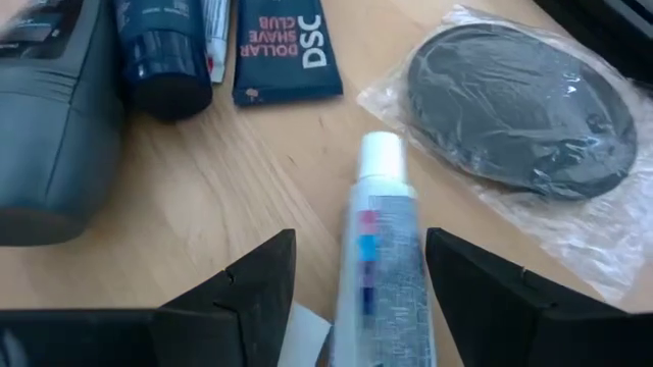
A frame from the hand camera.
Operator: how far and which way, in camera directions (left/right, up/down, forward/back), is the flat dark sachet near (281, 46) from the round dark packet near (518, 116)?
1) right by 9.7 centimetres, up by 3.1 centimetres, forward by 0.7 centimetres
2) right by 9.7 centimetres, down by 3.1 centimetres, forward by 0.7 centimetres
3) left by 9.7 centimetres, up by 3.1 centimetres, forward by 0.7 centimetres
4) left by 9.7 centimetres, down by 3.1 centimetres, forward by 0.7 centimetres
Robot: 3)
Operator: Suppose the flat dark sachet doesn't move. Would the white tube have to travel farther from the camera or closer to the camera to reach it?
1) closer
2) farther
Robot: 2)
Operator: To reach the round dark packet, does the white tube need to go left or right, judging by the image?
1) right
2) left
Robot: 1)
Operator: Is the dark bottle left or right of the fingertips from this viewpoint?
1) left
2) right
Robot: 1)
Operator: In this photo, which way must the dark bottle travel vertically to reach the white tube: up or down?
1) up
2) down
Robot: 2)
